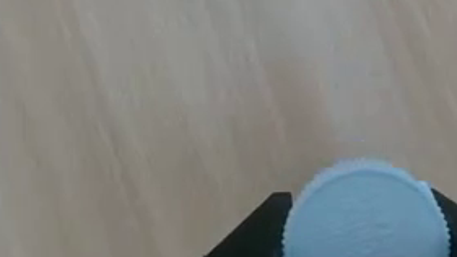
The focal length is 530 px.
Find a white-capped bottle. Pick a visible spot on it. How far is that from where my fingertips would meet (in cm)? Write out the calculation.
Where the fingertips would meet: pixel (345, 214), depth ~ 10.9 cm
White-capped bottle: pixel (368, 243), depth ~ 8.3 cm
Forward = object depth - fingertip depth = 8.3 - 10.9 = -2.6 cm
Right of the fingertips ~ 0.1 cm
Down from the fingertips ~ 0.0 cm
Distance = sqrt(forward**2 + right**2 + down**2) = sqrt((-2.6)**2 + 0.1**2 + 0.0**2) = 2.6 cm
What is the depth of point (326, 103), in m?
0.15
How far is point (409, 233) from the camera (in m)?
0.08
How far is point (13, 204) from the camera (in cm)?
14.1
